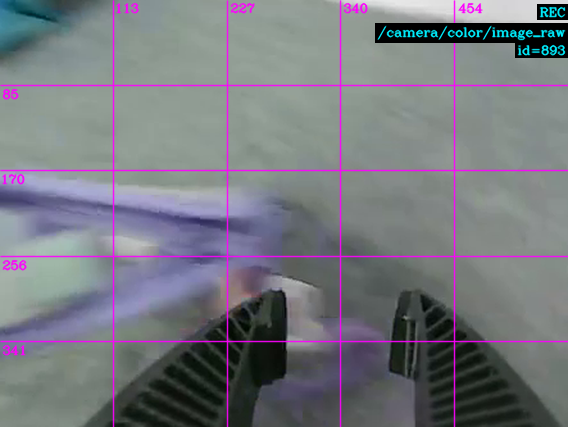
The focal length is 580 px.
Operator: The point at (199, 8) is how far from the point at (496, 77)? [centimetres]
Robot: 23.8 cm
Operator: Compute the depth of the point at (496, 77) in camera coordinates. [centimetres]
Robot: 35.9 cm
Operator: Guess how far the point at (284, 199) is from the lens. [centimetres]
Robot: 33.3 cm
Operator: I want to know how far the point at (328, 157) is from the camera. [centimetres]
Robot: 34.5 cm
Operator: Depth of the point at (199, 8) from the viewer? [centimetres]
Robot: 45.9 cm
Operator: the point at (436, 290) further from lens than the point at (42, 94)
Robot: No
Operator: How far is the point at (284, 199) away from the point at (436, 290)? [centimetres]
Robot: 10.2 cm
